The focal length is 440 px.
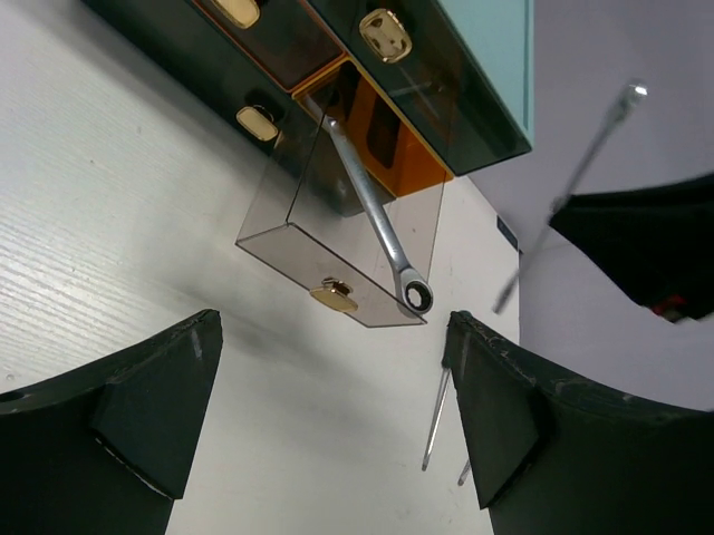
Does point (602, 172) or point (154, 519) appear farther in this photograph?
point (602, 172)

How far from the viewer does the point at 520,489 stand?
85 mm

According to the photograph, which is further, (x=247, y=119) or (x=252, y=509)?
(x=247, y=119)

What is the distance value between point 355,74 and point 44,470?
1.221 ft

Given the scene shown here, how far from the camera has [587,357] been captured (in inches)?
33.12

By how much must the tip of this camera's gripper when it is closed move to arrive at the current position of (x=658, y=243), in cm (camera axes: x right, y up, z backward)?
(18.7, 3.3, -10.4)

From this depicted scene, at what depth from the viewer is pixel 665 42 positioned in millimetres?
566

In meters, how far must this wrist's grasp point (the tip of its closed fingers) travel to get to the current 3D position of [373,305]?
0.208

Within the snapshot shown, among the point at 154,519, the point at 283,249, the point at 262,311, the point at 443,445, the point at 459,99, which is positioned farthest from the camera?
the point at 443,445

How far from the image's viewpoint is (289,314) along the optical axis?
0.447 metres

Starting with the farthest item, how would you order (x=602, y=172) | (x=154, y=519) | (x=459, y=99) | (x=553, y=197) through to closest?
(x=553, y=197) → (x=602, y=172) → (x=459, y=99) → (x=154, y=519)

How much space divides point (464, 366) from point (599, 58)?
65.3cm

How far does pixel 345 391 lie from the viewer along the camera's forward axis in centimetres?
48.5

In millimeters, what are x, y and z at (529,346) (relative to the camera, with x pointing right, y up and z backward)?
(383, -158, -925)

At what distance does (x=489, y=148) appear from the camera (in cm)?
39.2

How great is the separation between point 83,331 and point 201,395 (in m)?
0.224

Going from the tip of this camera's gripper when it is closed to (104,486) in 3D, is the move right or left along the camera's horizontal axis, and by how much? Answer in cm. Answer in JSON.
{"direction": "left", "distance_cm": 4.0}

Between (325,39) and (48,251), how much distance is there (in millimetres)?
251

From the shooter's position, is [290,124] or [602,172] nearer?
[290,124]

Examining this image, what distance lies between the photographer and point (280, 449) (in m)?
0.407

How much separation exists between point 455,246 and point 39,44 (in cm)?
61.1

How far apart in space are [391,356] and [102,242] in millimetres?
359

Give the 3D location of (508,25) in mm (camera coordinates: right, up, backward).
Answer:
(152, 235, -412)

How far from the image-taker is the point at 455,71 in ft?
1.090

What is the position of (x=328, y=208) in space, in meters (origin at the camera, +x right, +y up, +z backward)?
(-0.024, 0.074, -0.519)

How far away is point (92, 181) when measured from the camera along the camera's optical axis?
32.7 centimetres

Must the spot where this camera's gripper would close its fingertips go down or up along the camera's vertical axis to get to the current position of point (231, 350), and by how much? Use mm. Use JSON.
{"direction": "down", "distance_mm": 53}
